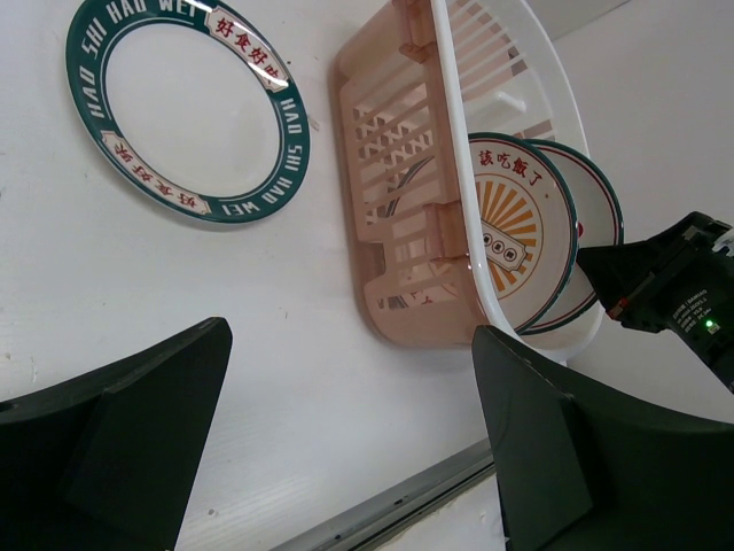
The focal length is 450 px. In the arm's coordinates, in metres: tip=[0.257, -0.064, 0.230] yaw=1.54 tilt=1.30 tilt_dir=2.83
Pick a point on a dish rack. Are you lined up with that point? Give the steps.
Dish rack: pixel (434, 71)
Spot straight below the gripper: (126, 372)
Gap right in the picture ≈ 0.148 m
Gap up in the picture ≈ 0.243 m
Picture right, in the arm's axes = (cos(yaw), sin(yaw)) = (cos(1.54), sin(1.54)) = (0.031, 1.000)
Picture up, in the arm's axes = (-sin(yaw), cos(yaw)) = (-1.000, 0.031)
Move = gap right × picture right + gap up × picture up = 0.148 × (0.031, 1.000) + 0.243 × (-1.000, 0.031) = (-0.238, 0.156) m
New position = tip + move = (0.257, -0.064) + (-0.238, 0.156) = (0.019, 0.092) m
Length of the move = √((-0.238)² + 0.156²) = 0.285 m
Lined up (within 0.02 m)? 0.285 ≥ 0.02, so no
